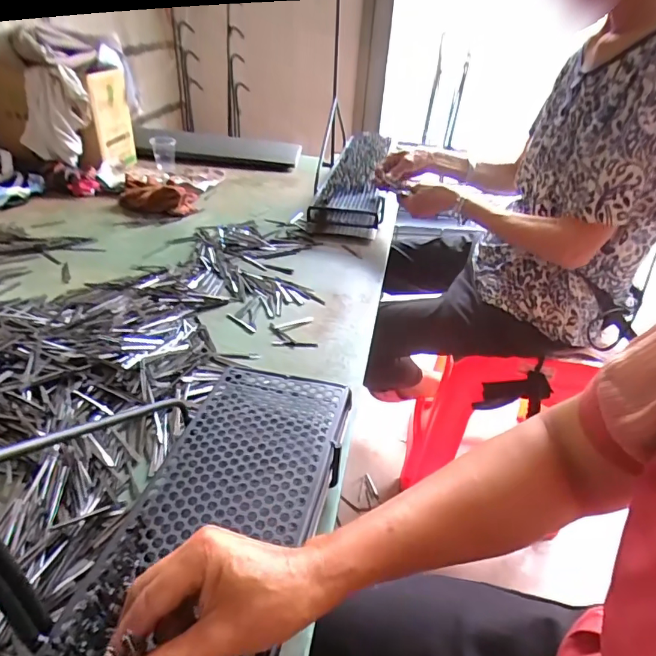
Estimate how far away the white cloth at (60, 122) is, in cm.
112.9
